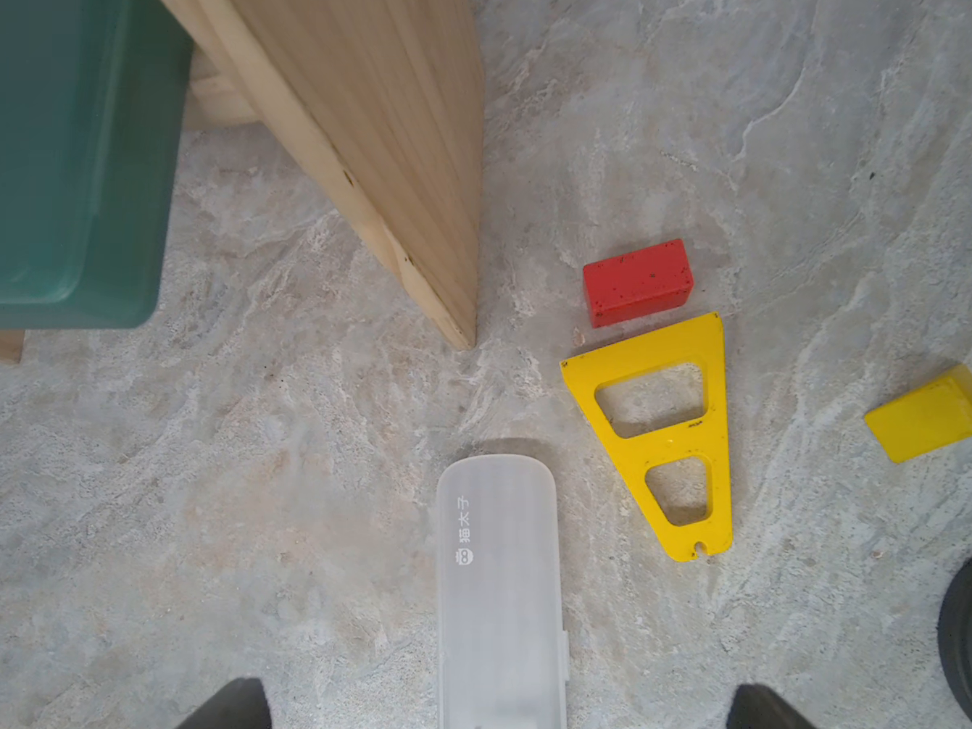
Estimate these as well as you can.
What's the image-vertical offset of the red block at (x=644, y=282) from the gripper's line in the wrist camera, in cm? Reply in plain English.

3.0 cm up in the wrist view.

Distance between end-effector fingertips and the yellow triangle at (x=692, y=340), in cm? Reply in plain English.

24.8 cm from the fingertips.

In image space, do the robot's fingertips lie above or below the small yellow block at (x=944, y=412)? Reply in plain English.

In the image, the robot's fingertips are below the small yellow block at (x=944, y=412).

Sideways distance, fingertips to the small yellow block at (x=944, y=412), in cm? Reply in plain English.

Should be 23.0 cm right.

